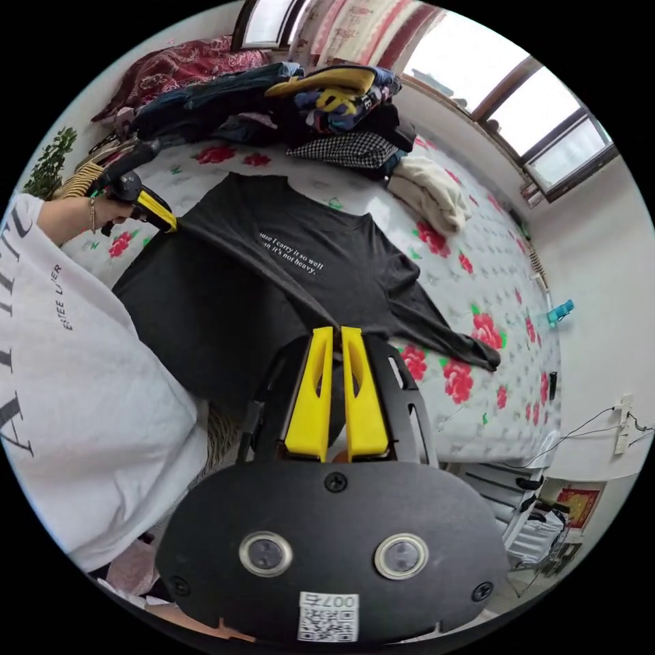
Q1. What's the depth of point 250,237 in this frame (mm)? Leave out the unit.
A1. 315

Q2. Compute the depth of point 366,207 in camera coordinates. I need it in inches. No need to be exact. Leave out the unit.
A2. 17

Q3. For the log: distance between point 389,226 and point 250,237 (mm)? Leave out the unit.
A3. 332

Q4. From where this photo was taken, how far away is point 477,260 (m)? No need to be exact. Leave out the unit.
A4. 0.52

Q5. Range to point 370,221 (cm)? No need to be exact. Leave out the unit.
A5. 39

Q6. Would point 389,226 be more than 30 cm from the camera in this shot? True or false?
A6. true

